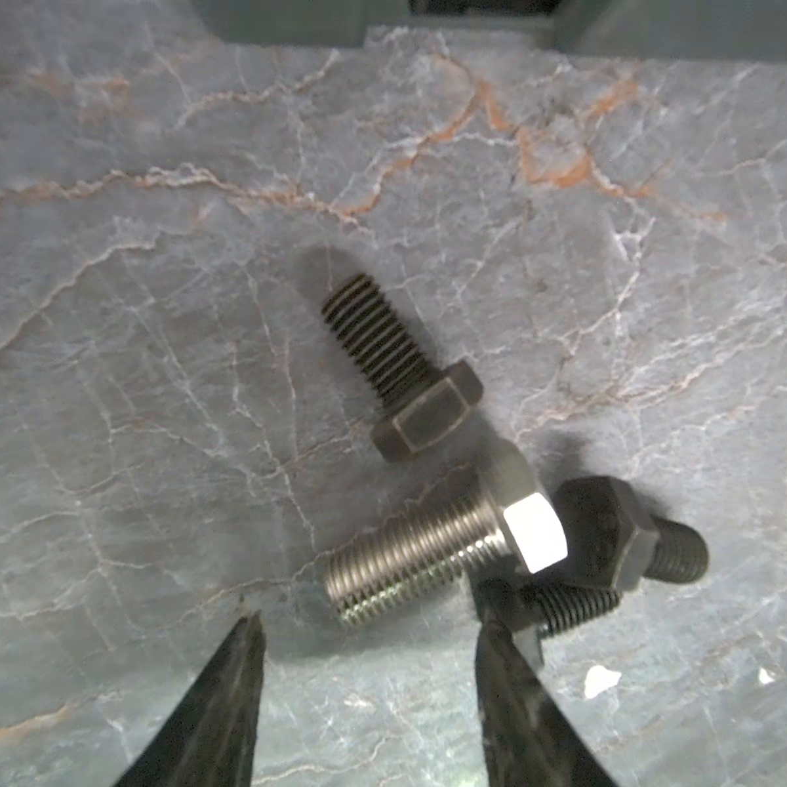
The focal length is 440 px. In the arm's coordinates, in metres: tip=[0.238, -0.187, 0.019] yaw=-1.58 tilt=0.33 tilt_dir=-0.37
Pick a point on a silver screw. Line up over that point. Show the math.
Silver screw: pixel (401, 561)
Going straight down, the gripper lands at: (361, 608)
Gap right in the picture ≈ 0.006 m
Gap up in the picture ≈ 0.019 m
Picture right, in the arm's axes = (cos(yaw), sin(yaw)) = (cos(-1.58), sin(-1.58)) = (-0.009, -1.000)
Picture up, in the arm's axes = (-sin(yaw), cos(yaw)) = (1.000, -0.009)
Move = gap right × picture right + gap up × picture up = 0.006 × (-0.009, -1.000) + 0.019 × (1.000, -0.009) = (0.019, -0.006) m
Target = tip + move = (0.238, -0.187) + (0.019, -0.006) = (0.257, -0.193) m
Distance to move = √(0.019² + (-0.006)²) = 0.01992 m
Lined up already (within 0.02 m)? 0.01992 < 0.02, so yes
